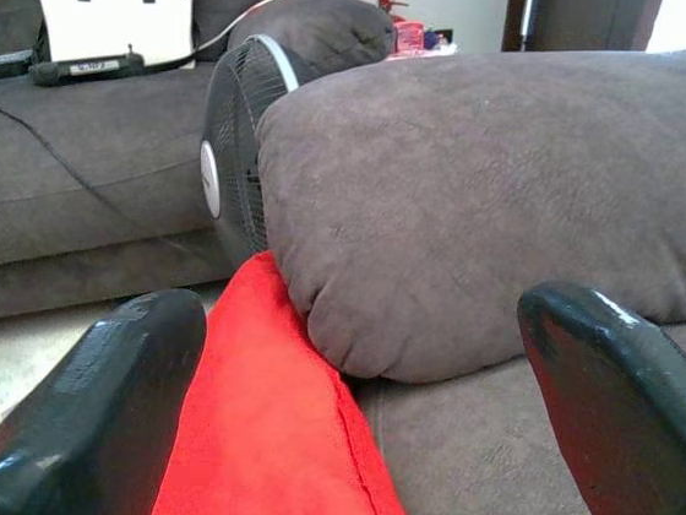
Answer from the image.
Point (444,363) and point (518,69): which is further from the camera? -> Point (518,69).
is the camera less than 200 cm away from point (14,17)
(yes/no) -> Yes.
Please compare point (393,469) and point (10,341) and say which is nearer to the camera. -> Point (393,469).
i need the depth for point (45,129)
Round it. -> 79 cm.
How far from the camera would you say point (659,438) is? Round it. -> 6 cm.
Checking: how far is point (10,341) from point (393,469)? Round it. -> 99 cm.
